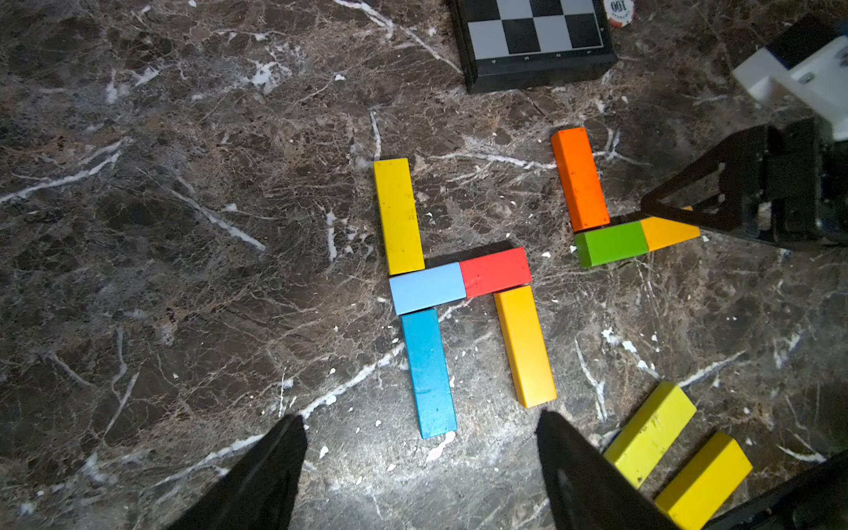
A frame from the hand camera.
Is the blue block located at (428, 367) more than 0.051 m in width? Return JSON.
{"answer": false}
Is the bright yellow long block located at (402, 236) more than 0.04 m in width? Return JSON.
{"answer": false}
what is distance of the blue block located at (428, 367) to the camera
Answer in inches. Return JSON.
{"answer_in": 9.3}
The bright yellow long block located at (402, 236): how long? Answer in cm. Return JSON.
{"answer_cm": 9.0}
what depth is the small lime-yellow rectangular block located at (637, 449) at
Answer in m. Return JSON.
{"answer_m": 0.253}
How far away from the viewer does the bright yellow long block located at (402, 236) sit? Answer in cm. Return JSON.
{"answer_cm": 24.5}
